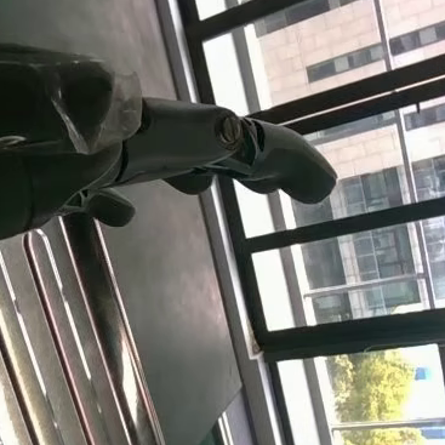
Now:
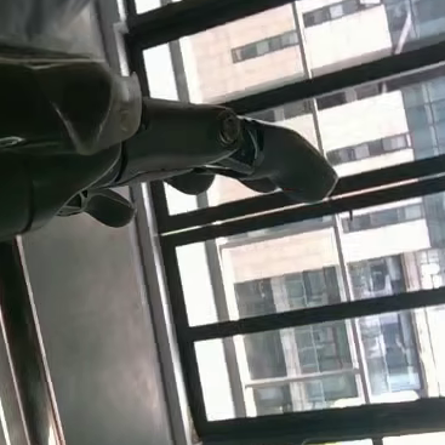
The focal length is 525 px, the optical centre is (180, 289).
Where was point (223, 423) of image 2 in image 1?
[283, 333]
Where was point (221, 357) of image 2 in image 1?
[279, 267]
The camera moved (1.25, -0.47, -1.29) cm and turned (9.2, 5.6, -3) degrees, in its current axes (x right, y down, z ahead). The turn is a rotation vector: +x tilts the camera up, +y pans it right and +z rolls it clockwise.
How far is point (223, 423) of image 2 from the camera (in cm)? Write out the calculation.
In image 1: (283, 333)
Lens distortion: small
Without the rotation = (283, 333) rotated by (-9.2, -5.6, 3) degrees = (228, 423)
Disparity in x = 228 - 223 = 5 px, too small to triangulate
Depth by eye ≈ 195.7 cm
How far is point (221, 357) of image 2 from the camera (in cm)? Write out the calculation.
In image 1: (279, 267)
Lens distortion: small
Without the rotation = (279, 267) rotated by (-9.2, -5.6, 3) degrees = (226, 355)
Disparity in x = 226 - 221 = 5 px, too small to triangulate
Depth by eye ≈ 194.1 cm
